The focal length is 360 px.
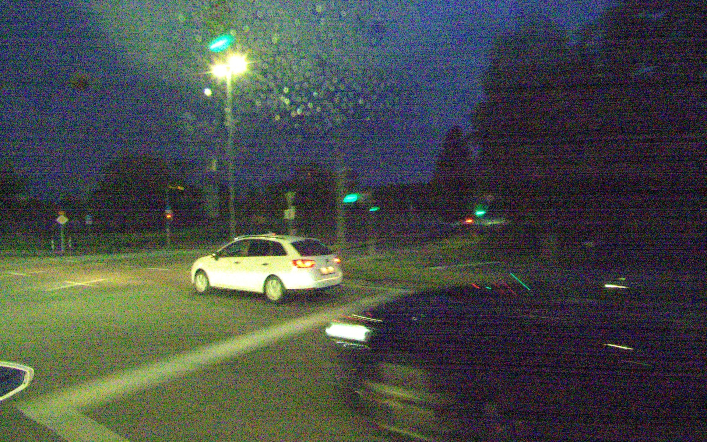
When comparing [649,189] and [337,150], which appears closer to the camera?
[337,150]

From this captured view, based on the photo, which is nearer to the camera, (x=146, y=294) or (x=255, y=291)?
(x=255, y=291)

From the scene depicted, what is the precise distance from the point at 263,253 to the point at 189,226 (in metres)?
42.7

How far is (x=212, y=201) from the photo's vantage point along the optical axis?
3691 cm

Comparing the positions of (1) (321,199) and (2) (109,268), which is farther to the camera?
(1) (321,199)

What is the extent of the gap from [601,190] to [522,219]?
33.9 feet

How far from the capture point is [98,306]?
7550 millimetres

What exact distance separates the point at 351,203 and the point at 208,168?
68.7ft

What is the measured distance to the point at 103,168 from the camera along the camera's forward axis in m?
44.5

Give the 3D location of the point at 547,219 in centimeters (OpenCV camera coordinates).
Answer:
(1142, -46, 2140)

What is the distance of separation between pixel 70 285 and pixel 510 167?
22109 mm

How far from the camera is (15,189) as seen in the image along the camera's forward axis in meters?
45.6

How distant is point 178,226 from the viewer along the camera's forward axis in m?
46.2

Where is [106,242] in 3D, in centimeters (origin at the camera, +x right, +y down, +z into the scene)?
(-2422, 143, 3537)

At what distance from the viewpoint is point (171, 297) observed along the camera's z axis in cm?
846

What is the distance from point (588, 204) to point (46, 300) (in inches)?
886

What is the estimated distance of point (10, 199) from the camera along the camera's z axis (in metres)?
45.1

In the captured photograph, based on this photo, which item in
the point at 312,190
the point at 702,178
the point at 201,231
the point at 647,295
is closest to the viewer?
the point at 647,295

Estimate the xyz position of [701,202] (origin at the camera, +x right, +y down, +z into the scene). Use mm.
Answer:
(13478, -955, 14010)

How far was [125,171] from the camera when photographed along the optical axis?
1747 inches

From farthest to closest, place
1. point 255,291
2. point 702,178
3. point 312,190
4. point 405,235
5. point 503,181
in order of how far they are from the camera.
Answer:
point 312,190
point 405,235
point 503,181
point 702,178
point 255,291

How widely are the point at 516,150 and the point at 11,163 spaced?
58.7m

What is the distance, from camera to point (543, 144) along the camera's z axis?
18.3 metres
